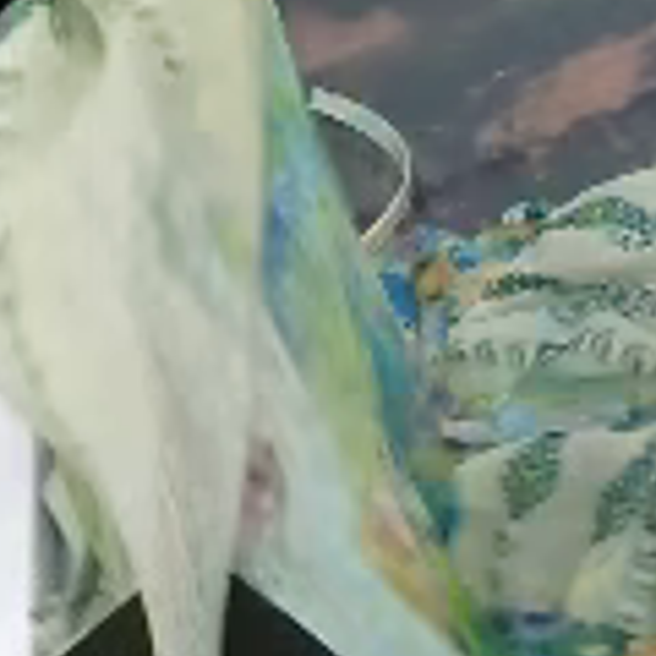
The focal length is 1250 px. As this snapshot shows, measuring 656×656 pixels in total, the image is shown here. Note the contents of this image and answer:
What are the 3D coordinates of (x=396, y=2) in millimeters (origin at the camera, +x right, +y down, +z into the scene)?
(32, -157, 636)

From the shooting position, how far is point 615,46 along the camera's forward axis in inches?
21.66

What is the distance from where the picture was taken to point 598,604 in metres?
0.388

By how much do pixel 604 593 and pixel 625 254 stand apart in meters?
0.137

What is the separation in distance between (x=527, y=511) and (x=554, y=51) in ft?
0.766

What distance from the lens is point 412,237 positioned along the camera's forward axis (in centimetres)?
52.4

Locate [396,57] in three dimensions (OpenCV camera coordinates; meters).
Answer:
(0.031, -0.126, 0.609)

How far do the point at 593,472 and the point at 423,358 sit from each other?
97 millimetres

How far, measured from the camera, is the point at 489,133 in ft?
1.801

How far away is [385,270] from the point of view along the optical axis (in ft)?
1.692

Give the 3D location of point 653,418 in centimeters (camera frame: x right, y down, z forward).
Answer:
(10.7, 3.0, 42.8)

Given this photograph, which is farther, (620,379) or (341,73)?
(341,73)

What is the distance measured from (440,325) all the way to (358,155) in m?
0.117

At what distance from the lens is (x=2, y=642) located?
0.468 m

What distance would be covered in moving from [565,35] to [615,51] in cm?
2.8

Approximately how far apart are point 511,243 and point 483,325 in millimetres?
40

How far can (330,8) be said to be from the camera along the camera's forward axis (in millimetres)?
657

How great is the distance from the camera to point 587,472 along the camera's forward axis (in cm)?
40.8

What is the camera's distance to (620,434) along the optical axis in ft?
1.348
